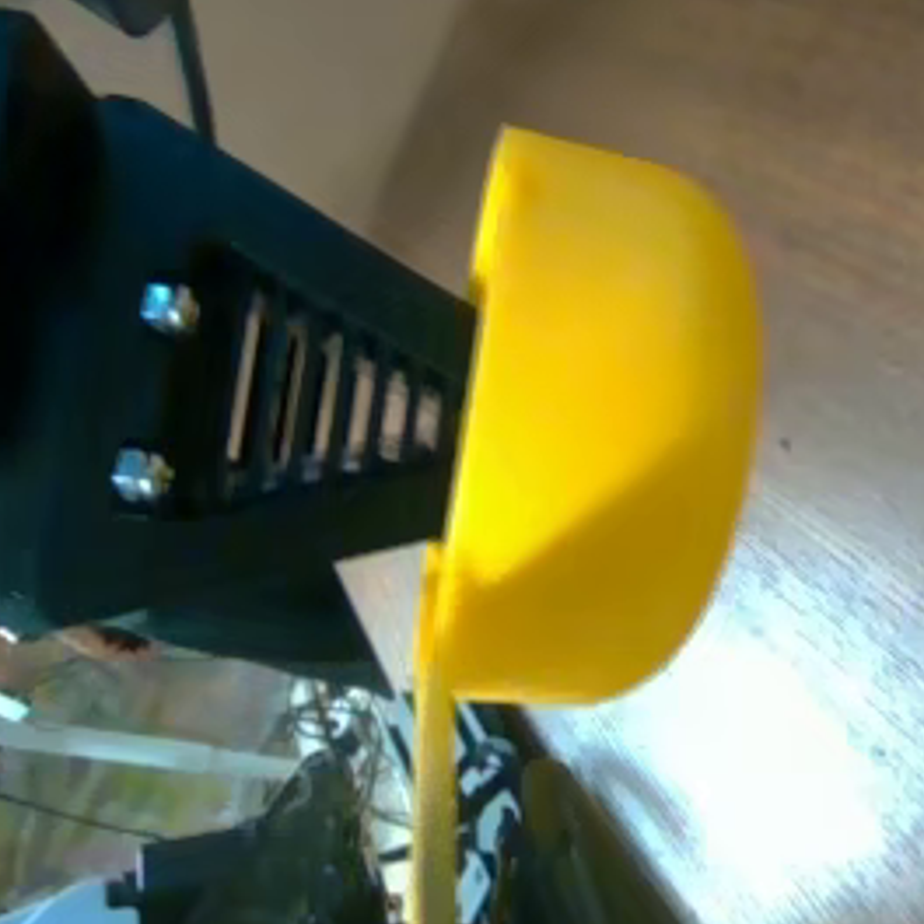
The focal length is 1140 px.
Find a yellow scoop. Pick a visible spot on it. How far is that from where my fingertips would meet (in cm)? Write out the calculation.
Where the fingertips would meet: pixel (443, 810), depth ≈ 9.5 cm
Yellow scoop: pixel (575, 558), depth ≈ 10.9 cm
Forward = object depth − fingertip depth = 10.9 − 9.5 = 1.4 cm
Right of the fingertips ≈ 1.3 cm
Down from the fingertips ≈ -1.9 cm
Straight-line distance = √(forward² + right² + down²) = √(1.4² + 1.3² + (-1.9)²) = 2.7 cm
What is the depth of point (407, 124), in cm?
81.7
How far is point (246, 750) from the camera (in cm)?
248.8
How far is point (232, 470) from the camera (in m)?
0.15
